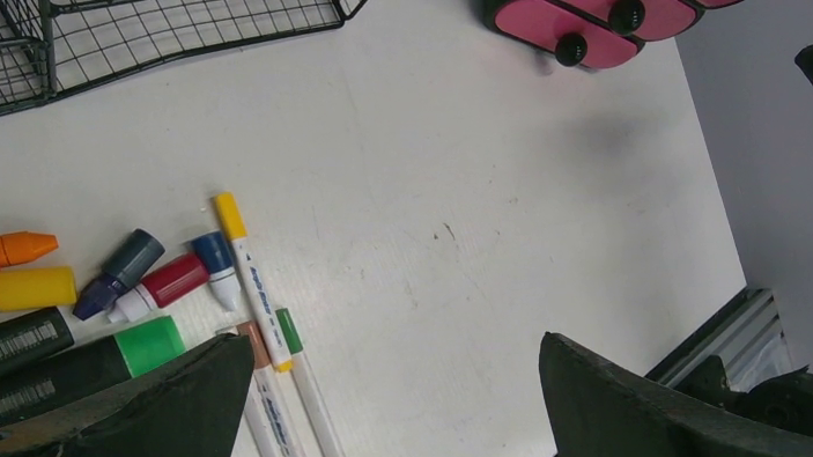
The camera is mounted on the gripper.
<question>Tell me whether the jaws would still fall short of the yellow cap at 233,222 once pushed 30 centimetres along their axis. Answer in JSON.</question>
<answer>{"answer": false}</answer>
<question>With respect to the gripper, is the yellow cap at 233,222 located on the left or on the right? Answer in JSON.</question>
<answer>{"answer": "left"}</answer>
